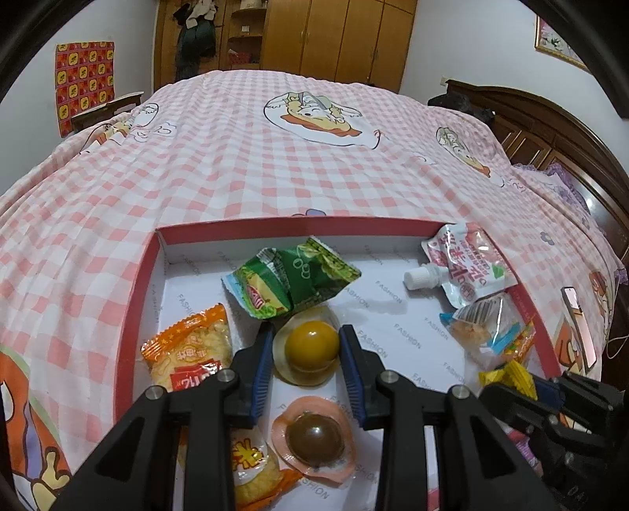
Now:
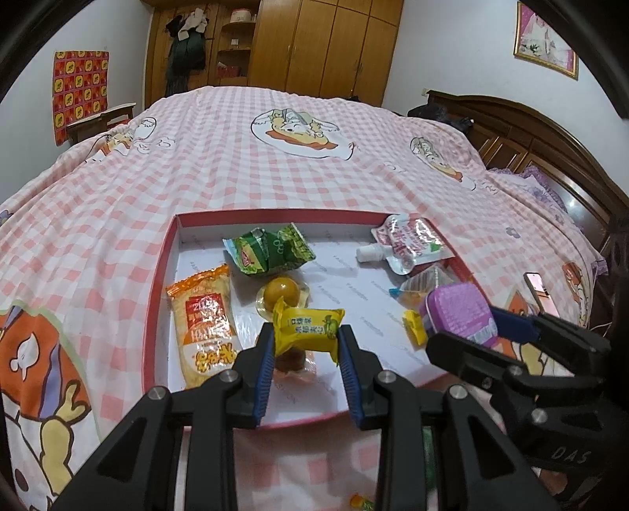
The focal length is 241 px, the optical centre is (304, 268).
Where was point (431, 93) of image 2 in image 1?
[450, 83]
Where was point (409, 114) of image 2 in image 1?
[430, 103]
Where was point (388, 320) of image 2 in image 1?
[445, 373]
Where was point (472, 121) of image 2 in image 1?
[493, 113]
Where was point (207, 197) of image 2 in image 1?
[207, 194]
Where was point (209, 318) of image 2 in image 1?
hidden
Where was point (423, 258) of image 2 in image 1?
[488, 288]
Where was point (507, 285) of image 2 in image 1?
[556, 311]
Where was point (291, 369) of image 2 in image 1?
[325, 463]
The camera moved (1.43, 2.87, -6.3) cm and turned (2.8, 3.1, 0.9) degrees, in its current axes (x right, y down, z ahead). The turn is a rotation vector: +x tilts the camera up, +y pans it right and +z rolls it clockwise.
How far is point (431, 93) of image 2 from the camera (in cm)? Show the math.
Match in image 1: (450, 83)
Lens distortion: too large to triangulate
Depth by eye: about 150.9 cm
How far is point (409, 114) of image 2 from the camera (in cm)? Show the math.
Match in image 1: (430, 103)
Lens distortion: too large to triangulate
Depth by eye: about 126.2 cm
